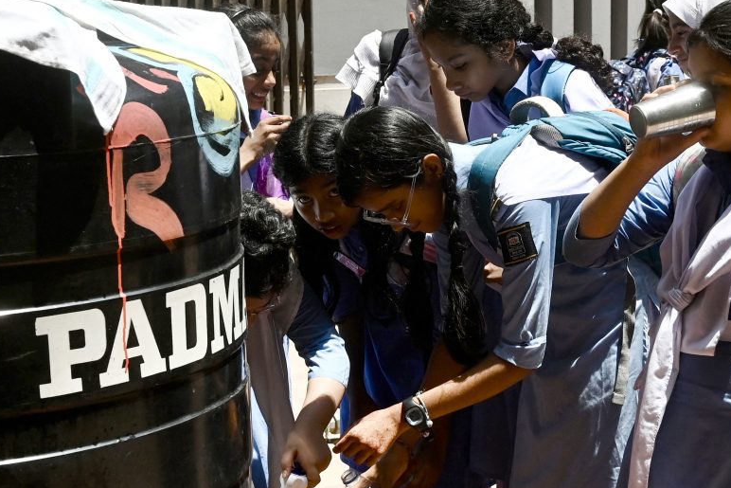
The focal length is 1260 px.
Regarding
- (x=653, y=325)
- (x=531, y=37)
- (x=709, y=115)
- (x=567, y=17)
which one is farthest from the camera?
(x=567, y=17)

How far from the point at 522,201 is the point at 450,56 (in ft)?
2.41

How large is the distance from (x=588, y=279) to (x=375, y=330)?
0.64 meters

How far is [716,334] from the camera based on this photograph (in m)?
2.27

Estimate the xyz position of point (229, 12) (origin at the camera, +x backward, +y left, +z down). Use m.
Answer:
(-3.88, 0.42, -0.71)

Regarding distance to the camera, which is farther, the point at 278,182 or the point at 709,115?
the point at 278,182

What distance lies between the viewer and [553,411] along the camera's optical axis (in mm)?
2816

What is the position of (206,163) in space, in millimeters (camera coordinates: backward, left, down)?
(-1771, 222, -113)

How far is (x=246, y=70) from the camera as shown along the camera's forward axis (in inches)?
86.6

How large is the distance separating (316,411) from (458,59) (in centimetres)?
102

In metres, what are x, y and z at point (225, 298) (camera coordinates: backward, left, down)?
(-1.85, 0.20, 0.08)

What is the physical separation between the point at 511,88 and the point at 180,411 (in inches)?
71.9

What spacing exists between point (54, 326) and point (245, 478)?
0.54 m

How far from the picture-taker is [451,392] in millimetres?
2609

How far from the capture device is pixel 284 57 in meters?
6.37

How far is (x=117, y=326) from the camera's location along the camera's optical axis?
1.63 meters

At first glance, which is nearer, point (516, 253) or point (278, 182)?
point (516, 253)

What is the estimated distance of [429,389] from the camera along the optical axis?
2.72m

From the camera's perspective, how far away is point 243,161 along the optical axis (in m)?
3.40

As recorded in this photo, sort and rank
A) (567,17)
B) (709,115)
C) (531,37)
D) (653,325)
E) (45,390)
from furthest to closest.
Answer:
1. (567,17)
2. (531,37)
3. (653,325)
4. (709,115)
5. (45,390)

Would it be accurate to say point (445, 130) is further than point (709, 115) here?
Yes

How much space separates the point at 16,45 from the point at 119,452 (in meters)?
0.53

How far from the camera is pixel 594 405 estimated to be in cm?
280
